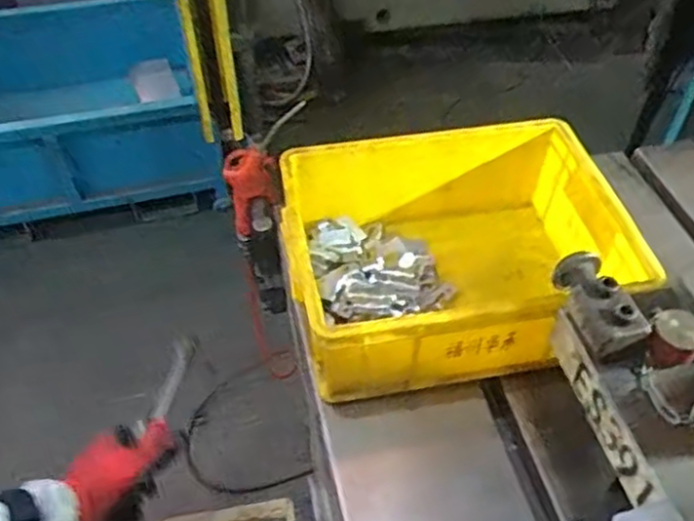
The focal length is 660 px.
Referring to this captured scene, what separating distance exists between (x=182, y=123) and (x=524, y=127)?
1.45m

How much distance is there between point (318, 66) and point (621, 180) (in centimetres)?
212.7

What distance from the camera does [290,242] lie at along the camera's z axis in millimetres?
670

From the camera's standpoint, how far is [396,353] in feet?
2.06

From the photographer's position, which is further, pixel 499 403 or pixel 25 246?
pixel 25 246

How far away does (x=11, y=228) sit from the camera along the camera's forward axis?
2.19 m

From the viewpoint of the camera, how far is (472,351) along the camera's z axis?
0.66m

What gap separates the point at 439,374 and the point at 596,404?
166 millimetres

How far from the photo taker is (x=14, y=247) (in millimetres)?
2209

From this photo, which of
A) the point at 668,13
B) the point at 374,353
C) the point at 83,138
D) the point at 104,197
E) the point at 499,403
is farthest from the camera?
the point at 668,13

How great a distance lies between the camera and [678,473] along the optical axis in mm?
490

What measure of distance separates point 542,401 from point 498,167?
287mm

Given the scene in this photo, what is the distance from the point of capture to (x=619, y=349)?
21.53 inches

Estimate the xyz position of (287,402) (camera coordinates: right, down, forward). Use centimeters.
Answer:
(-16.0, 37.9, 177.1)

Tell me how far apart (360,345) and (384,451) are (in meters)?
0.12

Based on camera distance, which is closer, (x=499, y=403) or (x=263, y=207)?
(x=499, y=403)

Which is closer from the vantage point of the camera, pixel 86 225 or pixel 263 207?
pixel 263 207

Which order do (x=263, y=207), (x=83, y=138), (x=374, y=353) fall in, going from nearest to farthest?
1. (x=374, y=353)
2. (x=263, y=207)
3. (x=83, y=138)

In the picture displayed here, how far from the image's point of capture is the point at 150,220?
226.2 centimetres

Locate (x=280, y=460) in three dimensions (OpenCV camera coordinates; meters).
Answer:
(-0.175, 0.525, 1.737)

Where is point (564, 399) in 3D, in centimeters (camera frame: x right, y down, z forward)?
(22.3, 14.2, 67.7)

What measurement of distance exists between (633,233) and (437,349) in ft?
0.76

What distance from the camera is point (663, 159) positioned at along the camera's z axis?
0.94m
